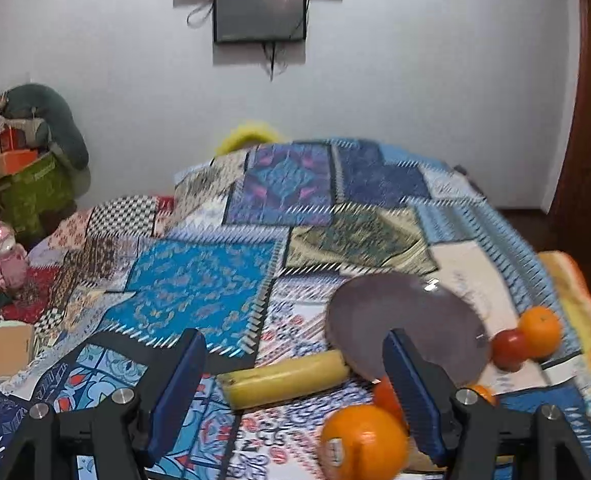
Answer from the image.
Where in the image do you see the large stickered orange, and how far from the camera (in mm)?
364,449, 156 mm
Depth to the spot at 222,17, please. A rough figure will do.
Depth: 1049 mm.
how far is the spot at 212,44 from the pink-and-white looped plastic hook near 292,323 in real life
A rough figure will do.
I can't tell, because I don't see any pink-and-white looped plastic hook.
How far is the tomato near 510,350 from me, looking through this camera? A rough figure will do.
Approximately 263 mm.
